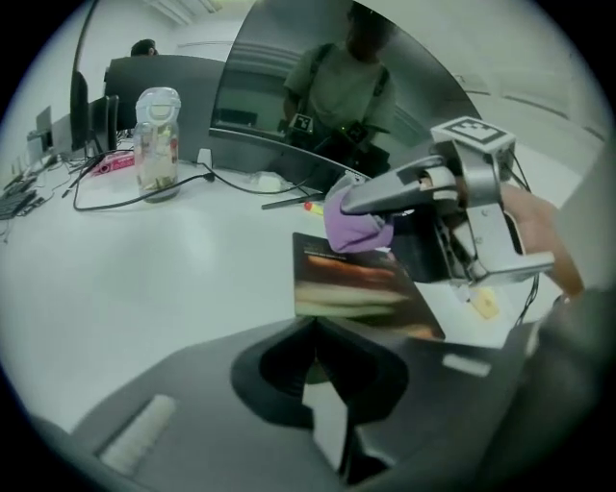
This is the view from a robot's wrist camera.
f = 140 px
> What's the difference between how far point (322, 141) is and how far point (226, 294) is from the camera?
Roughly 0.120 m.
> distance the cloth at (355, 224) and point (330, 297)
Roughly 0.087 m.
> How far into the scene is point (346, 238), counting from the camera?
Roughly 0.142 m.
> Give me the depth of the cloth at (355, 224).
Roughly 0.135 m.
